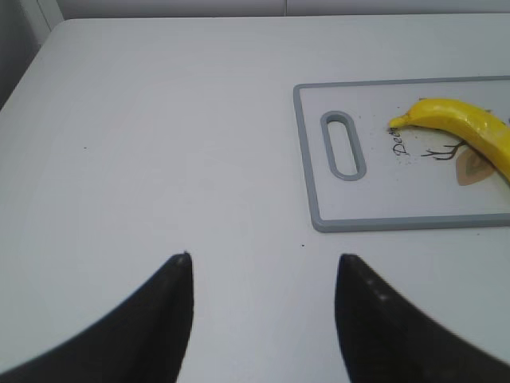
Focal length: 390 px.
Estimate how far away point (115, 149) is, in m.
0.46
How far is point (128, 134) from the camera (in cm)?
47.9
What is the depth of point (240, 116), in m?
0.50
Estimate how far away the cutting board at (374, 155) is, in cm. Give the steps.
Physical size ~ 19.5 cm
Edge pixels: (302, 158), (476, 152)
Apparent size = sqrt((476 - 302)**2 + (158 - 152)**2) = 174 px
Distance = focal length * physical size / apparent size = 390 * 19.5 / 174 = 43.7 cm
